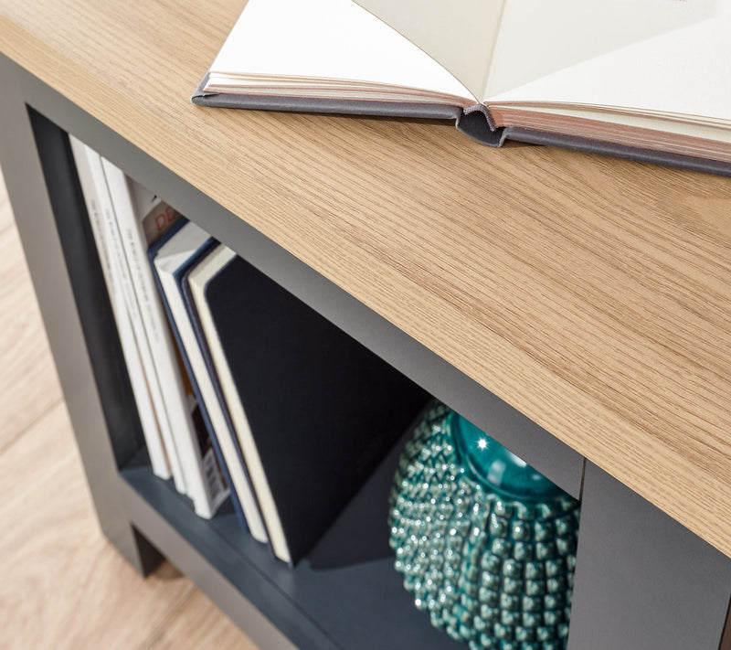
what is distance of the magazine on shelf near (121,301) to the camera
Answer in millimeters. I'd estimate 897 mm.
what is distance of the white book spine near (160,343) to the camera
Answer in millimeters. I'd estimate 893 mm.
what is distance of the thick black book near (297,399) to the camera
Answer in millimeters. I'd estimate 901 mm.
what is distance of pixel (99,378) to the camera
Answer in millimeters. I'd estimate 961 mm.
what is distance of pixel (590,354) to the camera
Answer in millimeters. I'd estimate 588 mm.
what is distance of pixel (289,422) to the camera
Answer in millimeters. I'd estimate 901 mm.
